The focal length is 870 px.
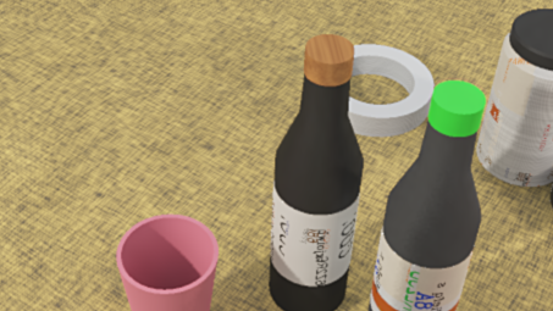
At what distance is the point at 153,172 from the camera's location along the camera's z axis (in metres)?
0.765

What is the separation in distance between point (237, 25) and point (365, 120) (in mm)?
212

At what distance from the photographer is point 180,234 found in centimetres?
61.0

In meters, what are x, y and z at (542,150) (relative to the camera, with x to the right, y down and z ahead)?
(0.222, -0.004, 0.731)

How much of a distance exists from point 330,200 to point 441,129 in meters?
0.106

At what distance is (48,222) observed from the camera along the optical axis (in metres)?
0.719

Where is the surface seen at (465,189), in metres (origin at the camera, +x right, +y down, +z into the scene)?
(0.113, 0.020, 0.526)

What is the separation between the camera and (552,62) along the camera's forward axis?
2.206ft

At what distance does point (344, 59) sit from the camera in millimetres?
515

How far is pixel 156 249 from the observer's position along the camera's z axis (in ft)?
2.020

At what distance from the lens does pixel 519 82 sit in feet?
2.284

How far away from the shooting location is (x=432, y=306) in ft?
1.902
